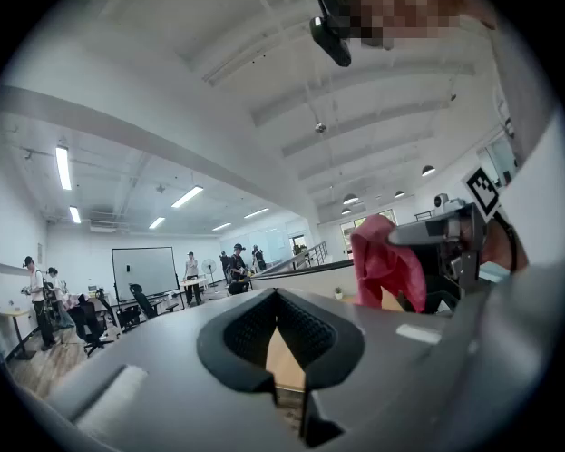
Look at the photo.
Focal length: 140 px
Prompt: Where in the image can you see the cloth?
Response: (386,265)

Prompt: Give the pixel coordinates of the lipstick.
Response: not found

